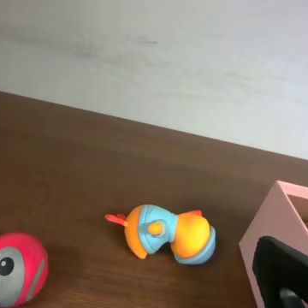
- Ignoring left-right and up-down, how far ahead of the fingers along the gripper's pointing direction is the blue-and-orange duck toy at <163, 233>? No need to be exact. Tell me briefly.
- Roughly 148 millimetres.
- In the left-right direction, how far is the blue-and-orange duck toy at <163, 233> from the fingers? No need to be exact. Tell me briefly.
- Around 39 millimetres right.
